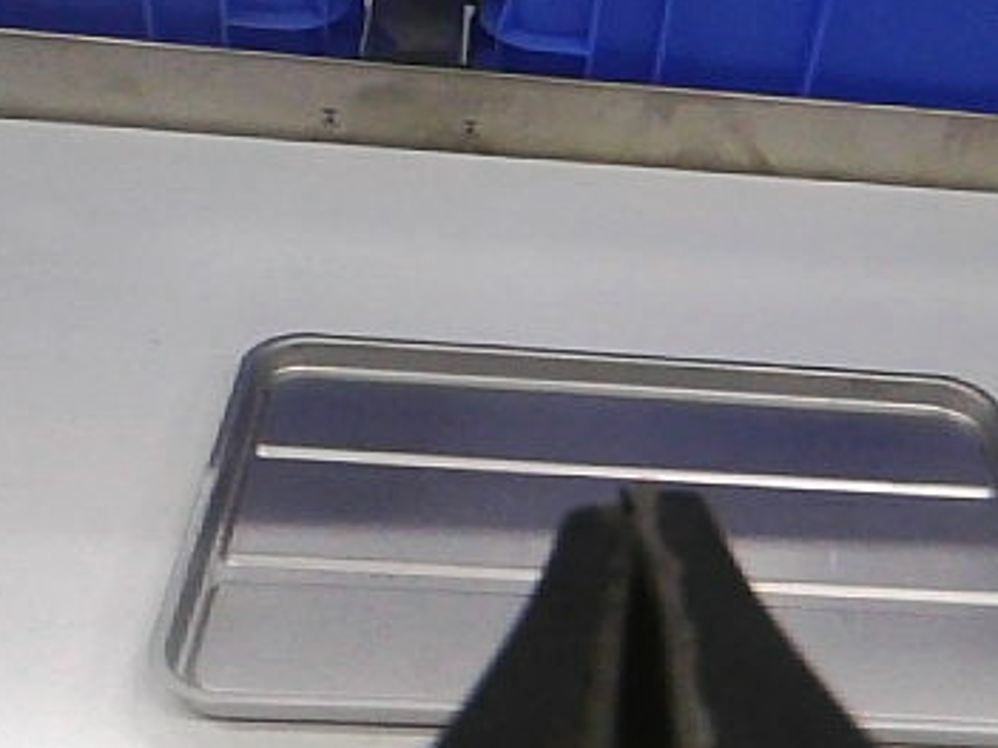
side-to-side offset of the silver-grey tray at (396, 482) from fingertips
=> The left/right displacement of the silver-grey tray at (396, 482) relative to the tool tip is 65 millimetres left.
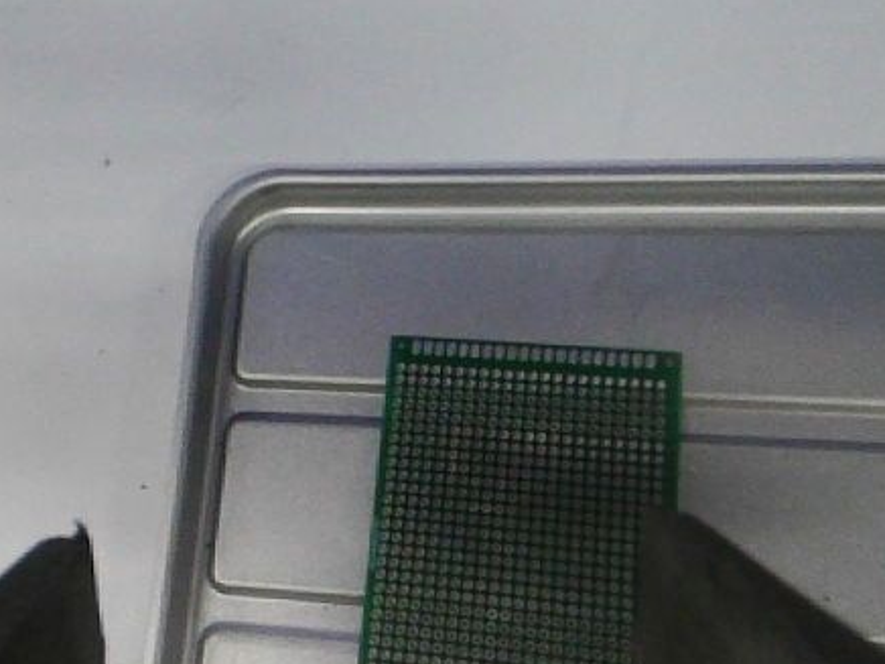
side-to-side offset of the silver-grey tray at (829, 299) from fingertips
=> The left/right displacement of the silver-grey tray at (829, 299) relative to the tool tip is 95 millimetres right.
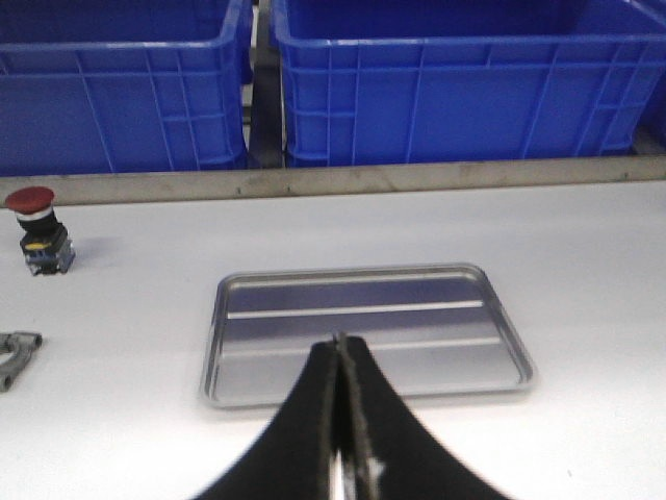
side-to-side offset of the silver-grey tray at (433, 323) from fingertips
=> The left/right displacement of the silver-grey tray at (433, 323) relative to the tool tip is 79 millimetres right.
